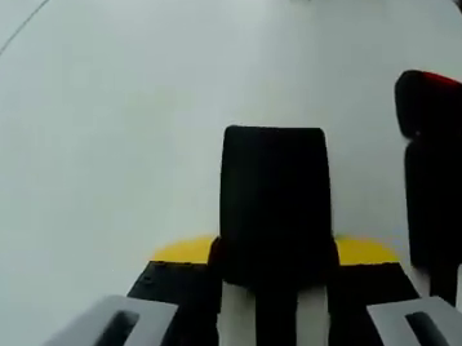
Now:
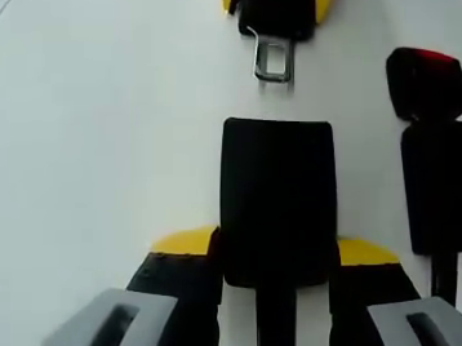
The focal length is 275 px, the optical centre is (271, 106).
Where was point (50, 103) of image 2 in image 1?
[76, 92]
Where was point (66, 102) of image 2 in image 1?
[91, 93]
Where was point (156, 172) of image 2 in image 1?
[167, 162]
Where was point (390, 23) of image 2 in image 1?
[401, 51]
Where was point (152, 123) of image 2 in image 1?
[170, 118]
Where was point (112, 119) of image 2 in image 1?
[133, 111]
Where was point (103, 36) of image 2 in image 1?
[134, 41]
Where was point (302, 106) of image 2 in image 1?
[311, 117]
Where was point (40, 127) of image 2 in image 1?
[63, 111]
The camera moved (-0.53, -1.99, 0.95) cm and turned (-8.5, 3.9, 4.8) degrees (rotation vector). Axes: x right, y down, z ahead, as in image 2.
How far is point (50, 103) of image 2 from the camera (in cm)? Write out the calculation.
Same point in image 1: (76, 92)
Lens distortion: too large to triangulate
Depth ≈ 14.6 cm
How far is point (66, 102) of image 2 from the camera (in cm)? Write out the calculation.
Same point in image 1: (91, 93)
Lens distortion: too large to triangulate
Depth ≈ 14.7 cm
